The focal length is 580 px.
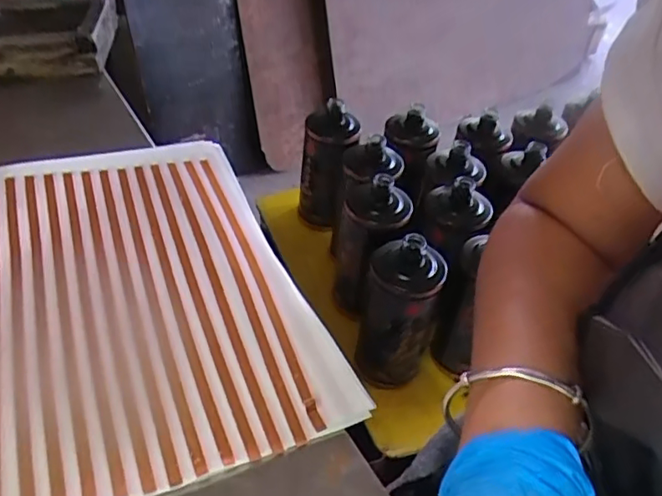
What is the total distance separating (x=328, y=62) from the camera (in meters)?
1.847

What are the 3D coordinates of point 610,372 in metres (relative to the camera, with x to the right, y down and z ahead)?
(0.110, 0.049, 0.230)

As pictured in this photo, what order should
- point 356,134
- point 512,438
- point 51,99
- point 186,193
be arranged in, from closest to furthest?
1. point 512,438
2. point 186,193
3. point 51,99
4. point 356,134

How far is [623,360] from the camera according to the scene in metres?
0.221

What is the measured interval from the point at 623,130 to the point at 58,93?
495 mm

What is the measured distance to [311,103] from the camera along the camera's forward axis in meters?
1.802

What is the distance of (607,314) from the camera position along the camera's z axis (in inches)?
9.38

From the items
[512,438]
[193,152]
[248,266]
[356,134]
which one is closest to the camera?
[512,438]

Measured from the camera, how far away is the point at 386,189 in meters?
0.696

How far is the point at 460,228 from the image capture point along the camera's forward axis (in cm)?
69.5

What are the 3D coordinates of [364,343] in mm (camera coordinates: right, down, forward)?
(36, 104, 633)

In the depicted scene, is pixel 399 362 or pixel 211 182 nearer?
pixel 211 182

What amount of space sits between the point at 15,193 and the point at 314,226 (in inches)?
21.87

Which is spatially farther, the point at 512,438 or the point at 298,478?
the point at 298,478

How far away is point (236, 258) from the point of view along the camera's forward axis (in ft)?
1.268

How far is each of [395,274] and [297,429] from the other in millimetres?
332

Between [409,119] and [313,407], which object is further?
[409,119]

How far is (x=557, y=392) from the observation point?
0.775 feet

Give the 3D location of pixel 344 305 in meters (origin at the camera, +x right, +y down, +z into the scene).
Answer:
(0.018, 0.073, 0.747)

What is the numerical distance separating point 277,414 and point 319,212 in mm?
627

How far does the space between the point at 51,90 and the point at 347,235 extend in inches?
13.95

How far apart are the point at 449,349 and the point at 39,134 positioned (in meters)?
0.489

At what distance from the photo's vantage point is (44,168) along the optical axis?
43.1 centimetres
